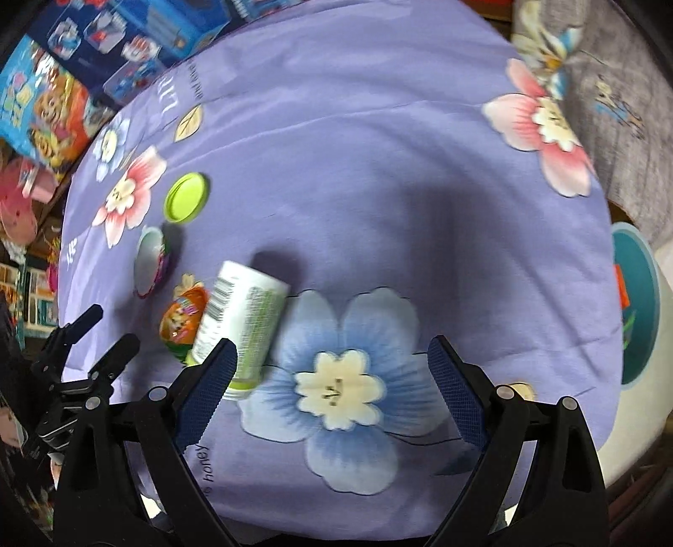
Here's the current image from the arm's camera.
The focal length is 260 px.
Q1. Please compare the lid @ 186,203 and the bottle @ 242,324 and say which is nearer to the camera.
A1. The bottle

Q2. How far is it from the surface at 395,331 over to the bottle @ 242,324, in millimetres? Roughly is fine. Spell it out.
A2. One hundred two millimetres

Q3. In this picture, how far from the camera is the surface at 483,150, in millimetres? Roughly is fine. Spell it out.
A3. One hundred seventy-eight millimetres

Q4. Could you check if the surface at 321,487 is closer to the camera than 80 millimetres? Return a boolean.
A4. False

